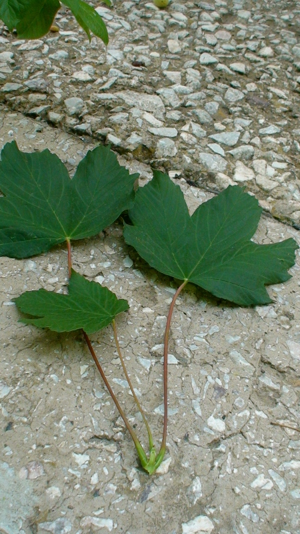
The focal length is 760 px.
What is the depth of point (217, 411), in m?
0.429
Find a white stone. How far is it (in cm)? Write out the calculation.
Position in the image: (143, 102)
Opposite edges: (116, 93), (165, 109)
Size in pixels = √((165 − 116)² + (109 − 93)²) = 52 px
True size ≈ 4.3 cm
Distance from the camera = focal length × true size ÷ size in pixels = 760 × 4.3 ÷ 52 = 62.8 cm
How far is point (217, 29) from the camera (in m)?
0.751
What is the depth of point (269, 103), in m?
0.667
